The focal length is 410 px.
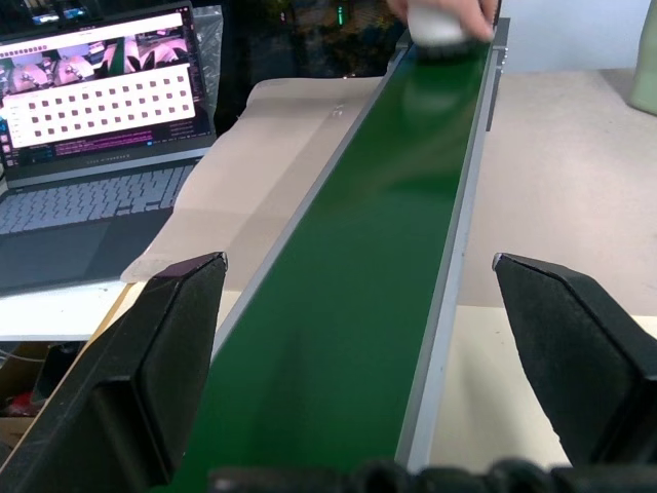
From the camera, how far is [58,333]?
382 millimetres

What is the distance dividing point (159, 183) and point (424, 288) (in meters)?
0.459

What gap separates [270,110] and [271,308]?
1.253 ft

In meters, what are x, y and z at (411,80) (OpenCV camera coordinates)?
(0.067, -0.138, 0.332)

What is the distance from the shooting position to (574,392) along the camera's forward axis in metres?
0.073

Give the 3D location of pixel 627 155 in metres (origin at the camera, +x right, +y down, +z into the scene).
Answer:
(0.259, -0.080, 0.347)

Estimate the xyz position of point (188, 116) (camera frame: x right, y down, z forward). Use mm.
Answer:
(-198, -185, 566)

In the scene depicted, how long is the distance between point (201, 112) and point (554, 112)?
0.443m

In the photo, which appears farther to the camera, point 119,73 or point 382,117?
point 119,73

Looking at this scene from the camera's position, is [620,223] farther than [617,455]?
Yes

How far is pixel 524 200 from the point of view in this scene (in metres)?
0.317

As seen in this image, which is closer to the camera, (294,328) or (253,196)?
(294,328)

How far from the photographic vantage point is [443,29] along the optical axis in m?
0.350

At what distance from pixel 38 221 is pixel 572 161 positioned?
593 mm

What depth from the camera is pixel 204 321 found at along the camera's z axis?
0.088m

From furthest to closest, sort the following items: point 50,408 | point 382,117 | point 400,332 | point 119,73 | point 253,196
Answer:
point 119,73 > point 253,196 > point 382,117 > point 400,332 > point 50,408

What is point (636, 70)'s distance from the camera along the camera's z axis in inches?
15.14

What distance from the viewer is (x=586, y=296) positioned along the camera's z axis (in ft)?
0.245

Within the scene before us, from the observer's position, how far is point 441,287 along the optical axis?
0.157m

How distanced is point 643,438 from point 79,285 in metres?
0.470

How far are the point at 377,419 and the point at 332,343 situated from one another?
0.031 m

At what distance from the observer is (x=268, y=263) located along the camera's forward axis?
17.4 cm

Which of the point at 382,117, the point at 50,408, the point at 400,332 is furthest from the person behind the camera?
the point at 382,117
